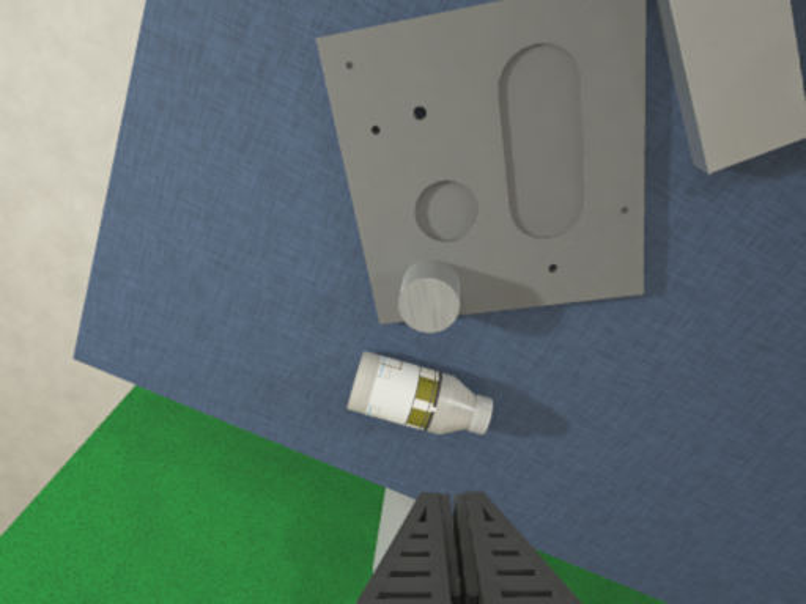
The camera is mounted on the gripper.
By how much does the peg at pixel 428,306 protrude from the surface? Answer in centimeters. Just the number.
3
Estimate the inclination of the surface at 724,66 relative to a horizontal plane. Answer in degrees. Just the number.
0
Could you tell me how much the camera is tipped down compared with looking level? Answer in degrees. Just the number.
63
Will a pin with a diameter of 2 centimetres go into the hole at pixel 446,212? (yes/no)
yes
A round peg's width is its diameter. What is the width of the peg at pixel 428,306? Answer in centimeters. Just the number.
4
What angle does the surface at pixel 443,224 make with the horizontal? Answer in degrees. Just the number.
0
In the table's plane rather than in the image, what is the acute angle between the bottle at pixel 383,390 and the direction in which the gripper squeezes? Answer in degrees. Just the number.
16
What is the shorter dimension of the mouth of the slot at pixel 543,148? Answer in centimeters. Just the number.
5
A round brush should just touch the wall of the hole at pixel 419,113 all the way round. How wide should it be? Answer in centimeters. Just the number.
1
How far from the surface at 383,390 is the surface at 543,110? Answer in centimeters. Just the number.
23
